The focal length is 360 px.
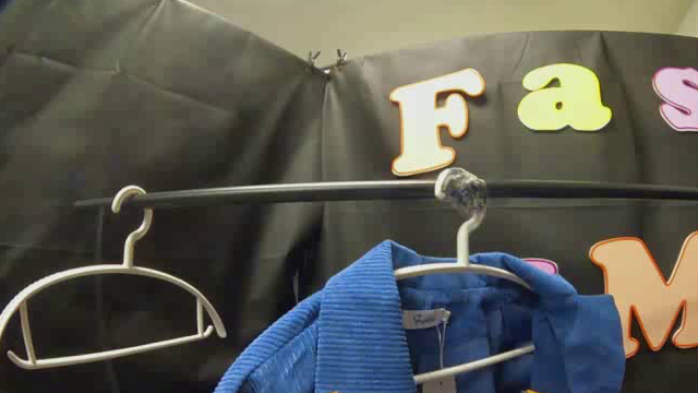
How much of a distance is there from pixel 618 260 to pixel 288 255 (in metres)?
0.788

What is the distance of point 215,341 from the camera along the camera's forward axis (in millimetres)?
663

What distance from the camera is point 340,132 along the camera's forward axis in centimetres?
108.1

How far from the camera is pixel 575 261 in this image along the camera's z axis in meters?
0.583

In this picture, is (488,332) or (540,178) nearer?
(488,332)

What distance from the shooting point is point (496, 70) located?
84.6 centimetres

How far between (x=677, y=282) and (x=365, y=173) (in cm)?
83.6

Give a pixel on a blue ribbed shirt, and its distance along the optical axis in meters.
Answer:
(363,362), 0.171 meters

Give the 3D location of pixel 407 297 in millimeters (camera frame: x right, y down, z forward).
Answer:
(40, 82, 238)

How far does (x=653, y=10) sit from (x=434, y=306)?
2.000m

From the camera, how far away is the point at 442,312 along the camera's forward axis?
25.2 centimetres

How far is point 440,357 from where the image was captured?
246 mm

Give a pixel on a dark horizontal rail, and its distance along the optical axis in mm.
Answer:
[281,193], 300 mm

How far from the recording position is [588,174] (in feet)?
2.081

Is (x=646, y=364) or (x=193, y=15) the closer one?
(x=646, y=364)

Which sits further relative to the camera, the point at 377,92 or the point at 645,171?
the point at 377,92

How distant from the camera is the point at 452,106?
34.35 inches

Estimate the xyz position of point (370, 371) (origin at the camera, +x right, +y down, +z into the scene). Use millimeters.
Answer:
(7, 108, 169)

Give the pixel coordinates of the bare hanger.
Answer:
(101, 304)

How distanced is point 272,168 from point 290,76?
36.7cm
